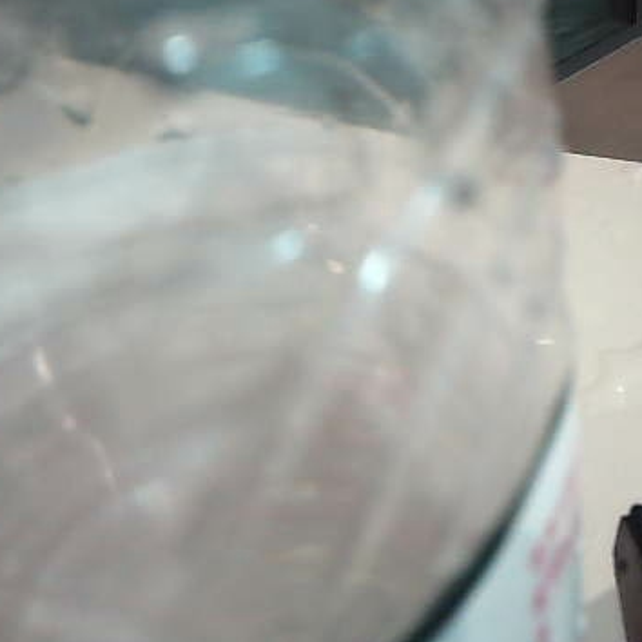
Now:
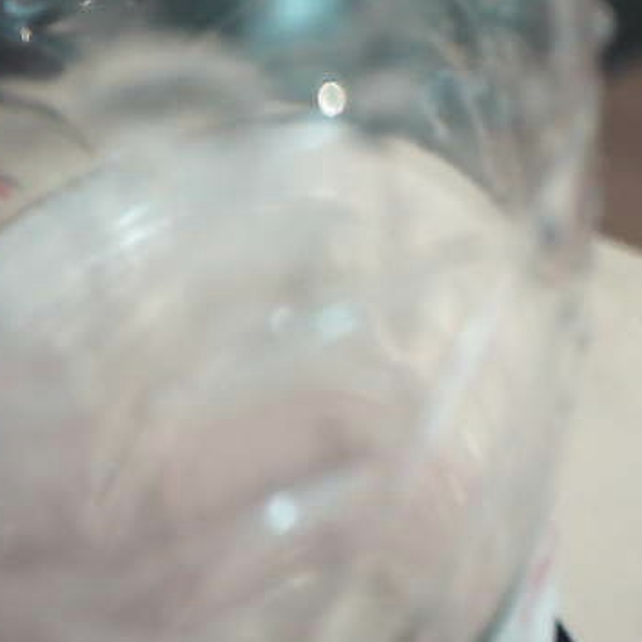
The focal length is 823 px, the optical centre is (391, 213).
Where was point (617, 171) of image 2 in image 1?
hidden
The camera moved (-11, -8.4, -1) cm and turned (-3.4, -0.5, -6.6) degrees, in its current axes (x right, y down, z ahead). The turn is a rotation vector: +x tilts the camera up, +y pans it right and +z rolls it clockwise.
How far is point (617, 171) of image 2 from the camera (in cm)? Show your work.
Match in image 1: hidden, so can't triangulate
Depth: about 200.1 cm
